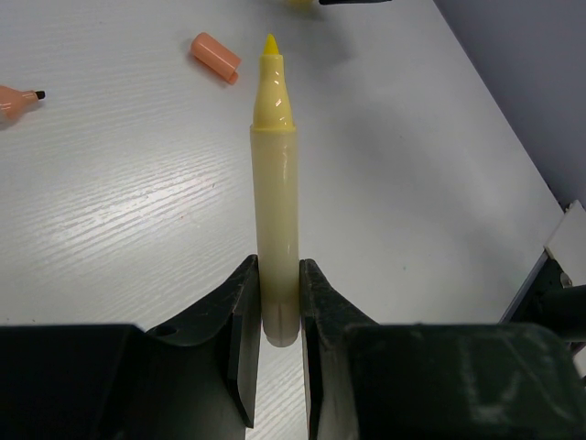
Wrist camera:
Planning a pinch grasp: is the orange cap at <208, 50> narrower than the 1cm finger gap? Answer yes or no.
no
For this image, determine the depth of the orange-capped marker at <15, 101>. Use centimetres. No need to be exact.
The distance from the camera to the orange-capped marker at <15, 101> is 21cm.
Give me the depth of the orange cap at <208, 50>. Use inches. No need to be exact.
Relative to the camera, the orange cap at <208, 50> sits at a depth of 12in.
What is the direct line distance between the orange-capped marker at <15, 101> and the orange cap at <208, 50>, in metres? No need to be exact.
The actual distance between the orange-capped marker at <15, 101> and the orange cap at <208, 50> is close to 0.14m.
